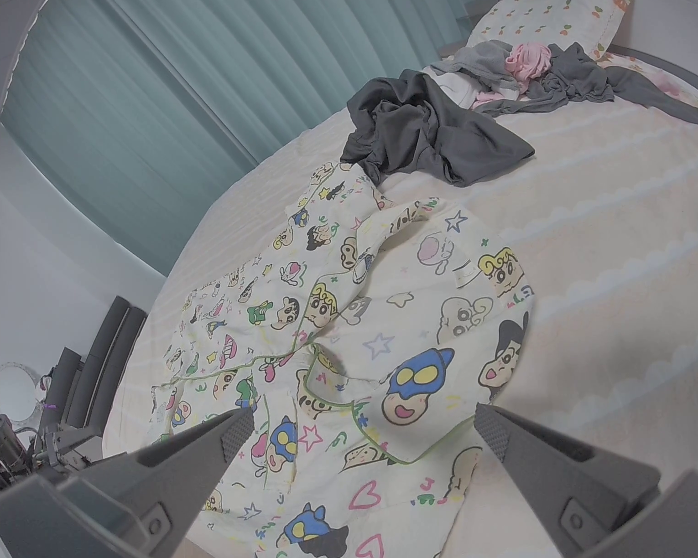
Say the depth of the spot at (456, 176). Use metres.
around 0.260 m
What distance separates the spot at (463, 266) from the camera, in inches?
around 7.6 in
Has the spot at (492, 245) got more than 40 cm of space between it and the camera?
no
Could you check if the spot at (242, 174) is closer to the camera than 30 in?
no
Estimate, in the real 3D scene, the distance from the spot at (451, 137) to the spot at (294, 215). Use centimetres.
around 27.0 cm
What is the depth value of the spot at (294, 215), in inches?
around 15.6 in
